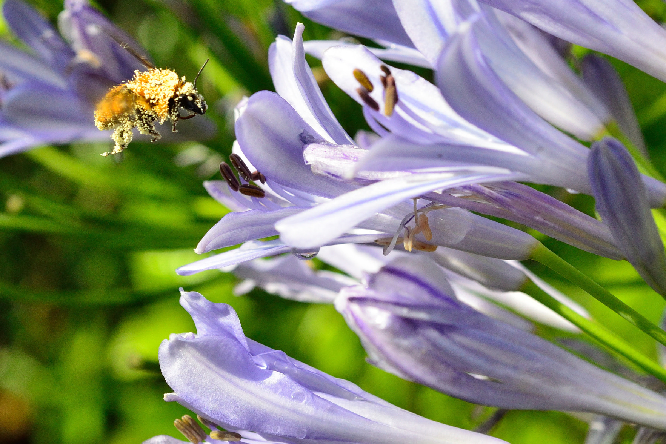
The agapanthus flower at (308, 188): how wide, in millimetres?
34
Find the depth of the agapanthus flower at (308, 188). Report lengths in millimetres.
118
